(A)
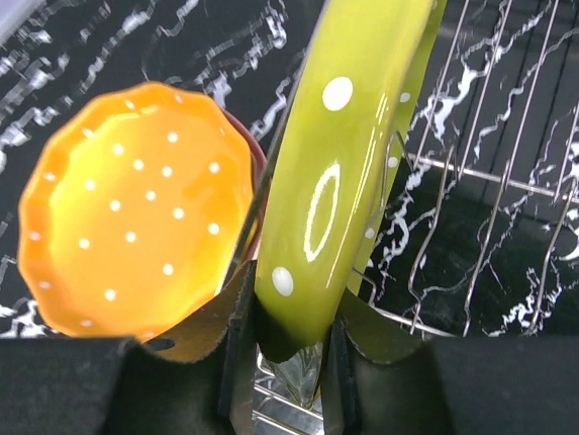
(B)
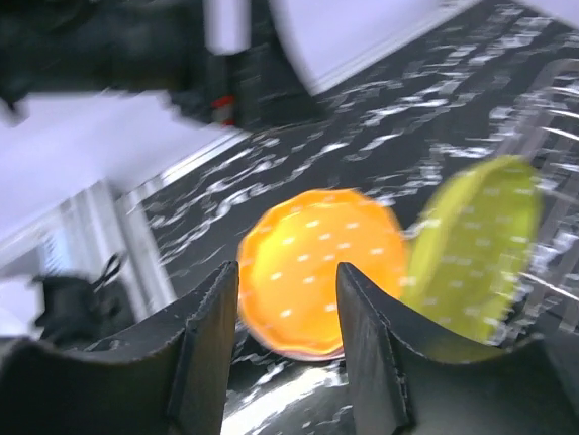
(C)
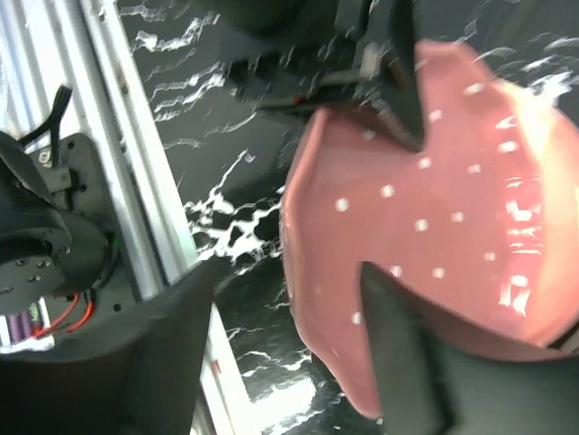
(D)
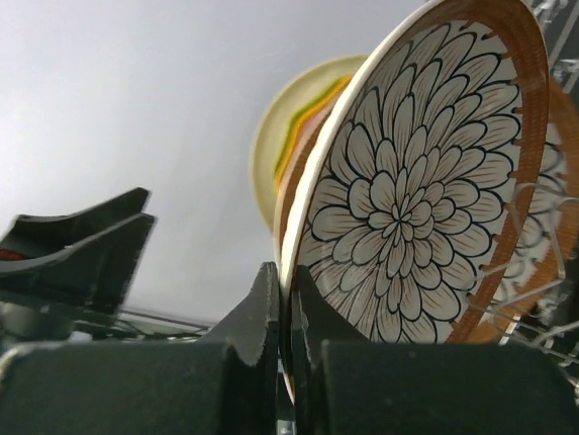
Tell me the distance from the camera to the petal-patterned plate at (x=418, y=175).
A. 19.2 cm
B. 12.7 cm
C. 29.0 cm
A
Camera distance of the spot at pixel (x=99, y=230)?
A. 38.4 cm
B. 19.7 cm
A
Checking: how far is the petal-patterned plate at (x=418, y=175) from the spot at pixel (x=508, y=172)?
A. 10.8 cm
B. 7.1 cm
B
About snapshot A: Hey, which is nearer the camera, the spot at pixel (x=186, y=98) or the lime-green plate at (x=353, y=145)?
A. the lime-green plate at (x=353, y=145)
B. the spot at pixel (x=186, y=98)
A
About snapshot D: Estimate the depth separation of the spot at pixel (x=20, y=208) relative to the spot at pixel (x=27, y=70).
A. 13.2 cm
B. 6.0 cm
A
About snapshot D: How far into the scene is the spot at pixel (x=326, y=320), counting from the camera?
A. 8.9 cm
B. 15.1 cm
A
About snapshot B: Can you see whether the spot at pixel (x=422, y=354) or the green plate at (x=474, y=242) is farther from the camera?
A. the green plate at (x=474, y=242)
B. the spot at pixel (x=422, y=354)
A
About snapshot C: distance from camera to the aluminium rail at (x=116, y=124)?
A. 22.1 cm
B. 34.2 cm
B
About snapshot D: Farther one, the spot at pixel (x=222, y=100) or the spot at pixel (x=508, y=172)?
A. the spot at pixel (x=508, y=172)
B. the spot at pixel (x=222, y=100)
B
